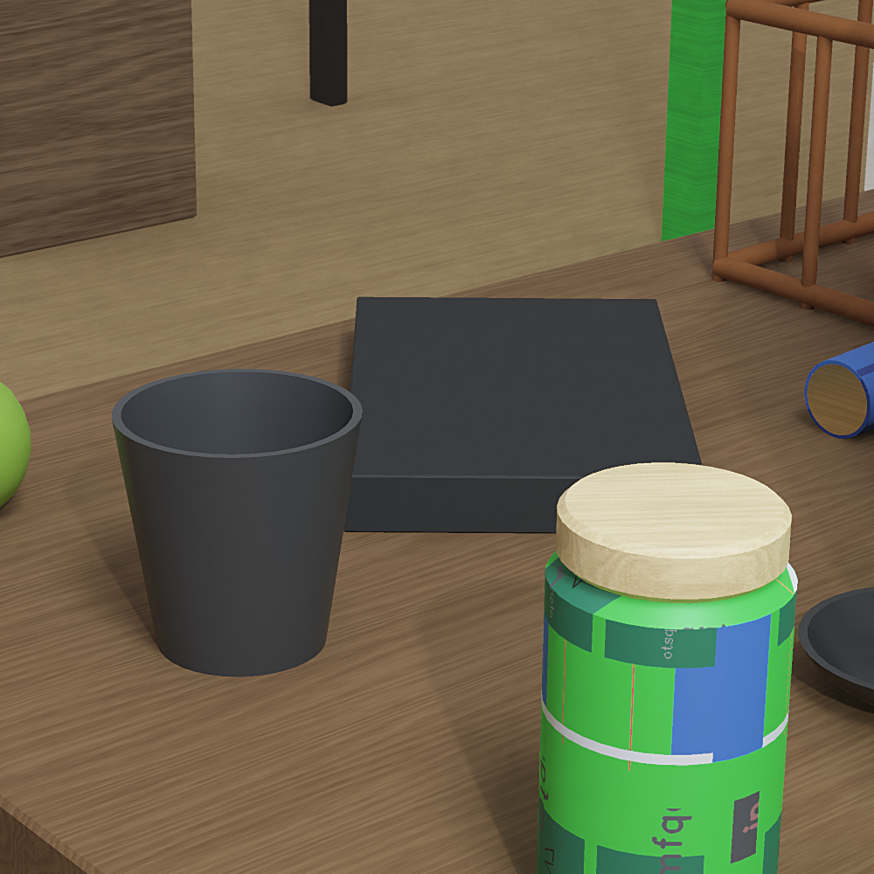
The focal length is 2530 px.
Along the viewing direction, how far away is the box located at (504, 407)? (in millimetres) about 989mm
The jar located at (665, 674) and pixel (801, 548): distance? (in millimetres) about 303mm
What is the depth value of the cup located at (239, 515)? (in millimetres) about 791mm
